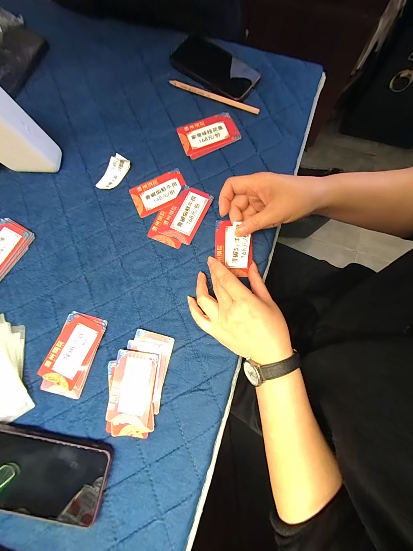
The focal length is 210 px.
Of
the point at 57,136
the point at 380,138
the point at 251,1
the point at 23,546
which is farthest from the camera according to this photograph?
the point at 380,138

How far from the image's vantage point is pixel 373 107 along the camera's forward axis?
107.2 centimetres

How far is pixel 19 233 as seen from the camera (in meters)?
0.326

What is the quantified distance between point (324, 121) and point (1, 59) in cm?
147.1

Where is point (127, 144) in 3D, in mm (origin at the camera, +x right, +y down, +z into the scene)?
(-128, -218, 359)

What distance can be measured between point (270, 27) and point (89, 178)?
97.9 centimetres

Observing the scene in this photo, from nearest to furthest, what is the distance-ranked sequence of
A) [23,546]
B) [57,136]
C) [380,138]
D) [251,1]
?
1. [23,546]
2. [57,136]
3. [251,1]
4. [380,138]

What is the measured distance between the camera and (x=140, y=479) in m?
0.256

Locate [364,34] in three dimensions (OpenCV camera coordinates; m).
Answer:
(0.575, -0.869, 0.721)

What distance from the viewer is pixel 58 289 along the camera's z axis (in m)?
0.316

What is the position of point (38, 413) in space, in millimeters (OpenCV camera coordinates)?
(-212, 177, 280)

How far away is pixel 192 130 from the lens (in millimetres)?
346

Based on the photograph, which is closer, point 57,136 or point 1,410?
point 1,410

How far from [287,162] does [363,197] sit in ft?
0.422

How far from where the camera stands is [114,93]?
15.05 inches

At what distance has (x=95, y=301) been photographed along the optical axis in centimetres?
30.8

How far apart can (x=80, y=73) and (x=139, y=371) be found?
518mm

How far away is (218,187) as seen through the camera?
0.324m

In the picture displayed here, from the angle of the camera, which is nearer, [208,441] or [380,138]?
[208,441]

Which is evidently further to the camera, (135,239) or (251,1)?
(251,1)

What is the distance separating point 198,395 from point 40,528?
225 millimetres

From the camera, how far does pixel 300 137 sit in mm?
332

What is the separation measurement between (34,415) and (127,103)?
1.627ft
